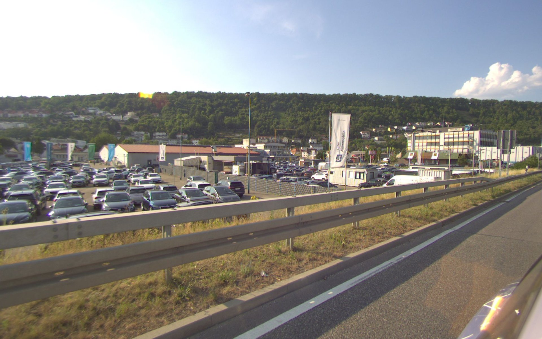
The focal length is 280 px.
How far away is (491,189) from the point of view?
14.0m

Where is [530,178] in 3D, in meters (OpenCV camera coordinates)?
(22.25, 0.96, 23.74)

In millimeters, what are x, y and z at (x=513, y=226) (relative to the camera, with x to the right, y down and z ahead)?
(5788, 1361, 6577)

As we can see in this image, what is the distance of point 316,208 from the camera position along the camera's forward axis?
753 cm

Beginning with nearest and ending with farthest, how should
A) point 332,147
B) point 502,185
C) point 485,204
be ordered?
point 485,204, point 502,185, point 332,147

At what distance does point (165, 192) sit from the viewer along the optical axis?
65.6ft

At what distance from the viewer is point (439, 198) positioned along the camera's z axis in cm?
817

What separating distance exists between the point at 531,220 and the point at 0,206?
22.7 metres

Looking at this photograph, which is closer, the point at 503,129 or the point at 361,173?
the point at 503,129

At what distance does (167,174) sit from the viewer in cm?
6477

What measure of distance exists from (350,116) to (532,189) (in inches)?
452

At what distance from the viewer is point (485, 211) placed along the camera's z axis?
28.1ft

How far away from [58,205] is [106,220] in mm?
8378

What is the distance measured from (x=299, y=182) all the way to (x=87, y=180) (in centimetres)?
3373

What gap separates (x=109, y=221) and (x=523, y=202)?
16.5 m

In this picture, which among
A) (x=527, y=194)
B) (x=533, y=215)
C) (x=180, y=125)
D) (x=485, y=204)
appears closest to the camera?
(x=533, y=215)

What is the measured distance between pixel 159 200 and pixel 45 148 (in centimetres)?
6151

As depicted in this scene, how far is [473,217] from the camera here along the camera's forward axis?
7.53 metres

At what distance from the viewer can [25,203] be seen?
15.8m

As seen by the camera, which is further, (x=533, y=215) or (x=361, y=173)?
(x=361, y=173)

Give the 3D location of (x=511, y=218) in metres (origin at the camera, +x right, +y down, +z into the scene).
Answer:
(6.60, 1.35, 7.59)

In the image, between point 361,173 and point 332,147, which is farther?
point 361,173

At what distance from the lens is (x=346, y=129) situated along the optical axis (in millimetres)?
21399
